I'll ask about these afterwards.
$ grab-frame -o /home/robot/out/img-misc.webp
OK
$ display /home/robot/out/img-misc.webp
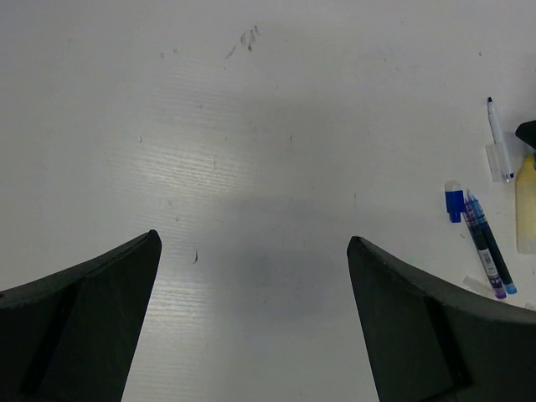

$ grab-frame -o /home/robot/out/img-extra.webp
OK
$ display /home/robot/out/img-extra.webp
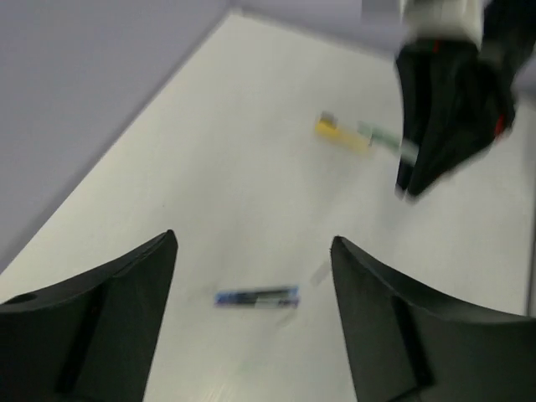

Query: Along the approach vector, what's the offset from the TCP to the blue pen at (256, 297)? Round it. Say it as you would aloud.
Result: eleven centimetres
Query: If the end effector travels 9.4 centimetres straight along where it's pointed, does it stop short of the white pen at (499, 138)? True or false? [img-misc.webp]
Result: true
